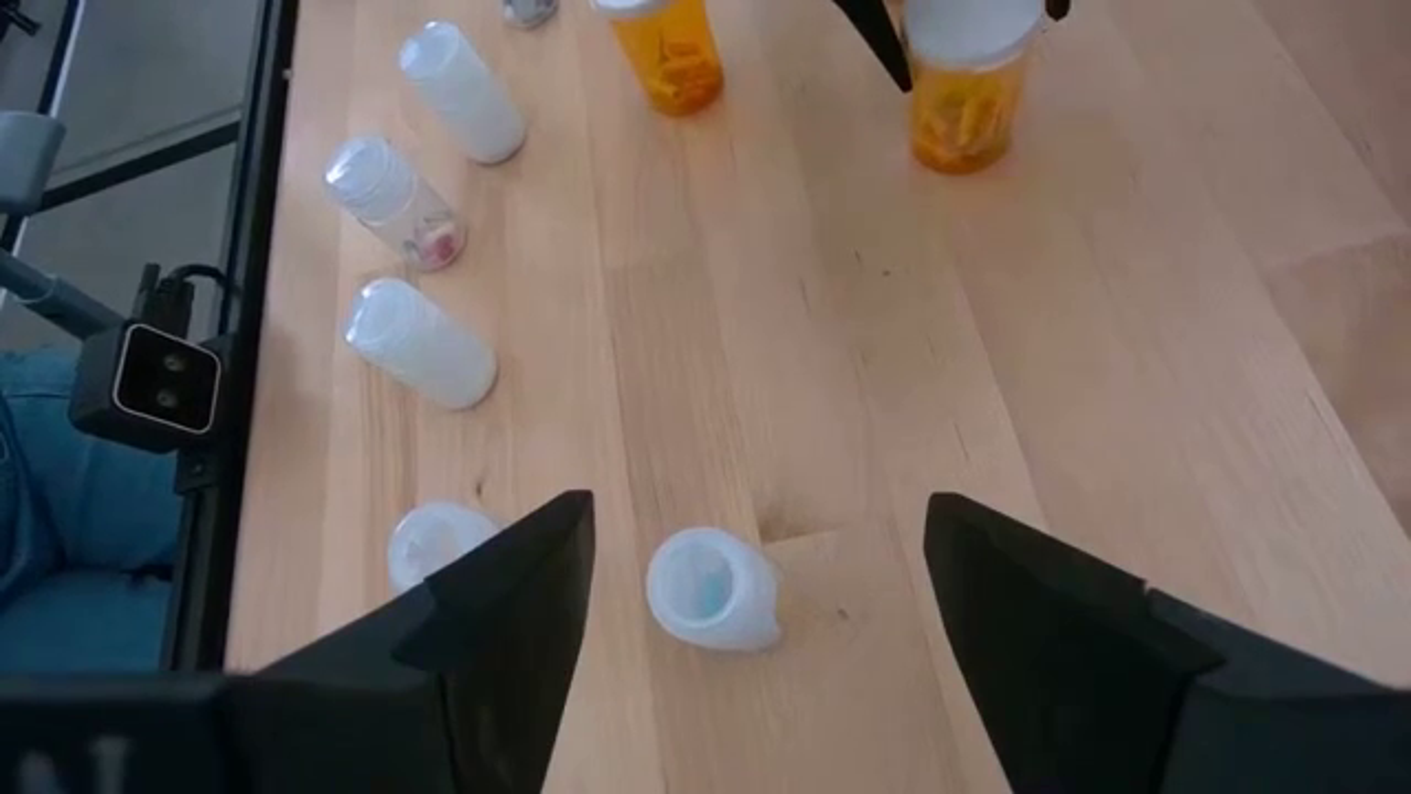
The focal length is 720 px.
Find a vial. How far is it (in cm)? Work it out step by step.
Location: (384, 195)
Opposite edges: (340, 149), (452, 261)
Apparent span = √((452 − 340)² + (261 − 149)²) = 158 px
True span ≈ 6.7 cm
Distance from the camera = focal length × true span ÷ apparent span = 720 × 6.7 ÷ 158 = 30.5 cm
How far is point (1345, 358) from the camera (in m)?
0.23
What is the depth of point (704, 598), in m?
0.20
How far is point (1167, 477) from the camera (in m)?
0.23
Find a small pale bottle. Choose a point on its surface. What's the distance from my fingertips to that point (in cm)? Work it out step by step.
Where the fingertips would meet: pixel (773, 519), depth ≈ 10.9 cm
Small pale bottle: pixel (404, 334), depth ≈ 26.5 cm
Ahead = object depth − fingertip depth = 26.5 − 10.9 = 15.6 cm
Right of the fingertips ≈ -12.1 cm
Down from the fingertips ≈ -4.2 cm
Straight-line distance = √(ahead² + right² + down²) = √(15.6² + (-12.1)² + (-4.2)²) = 20.2 cm
